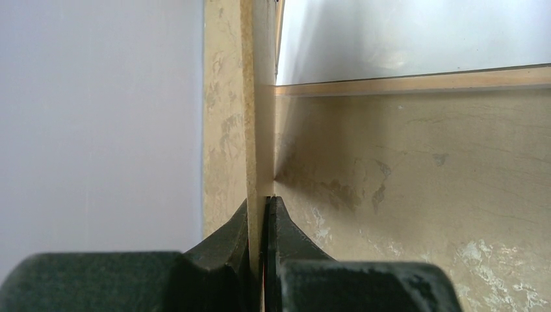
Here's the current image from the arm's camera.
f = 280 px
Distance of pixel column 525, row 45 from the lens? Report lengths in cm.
28.7 cm
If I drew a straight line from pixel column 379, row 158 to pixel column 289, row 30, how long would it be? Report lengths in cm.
28.9 cm
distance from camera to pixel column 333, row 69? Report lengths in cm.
44.5 cm
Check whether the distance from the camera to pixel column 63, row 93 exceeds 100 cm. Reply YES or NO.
NO
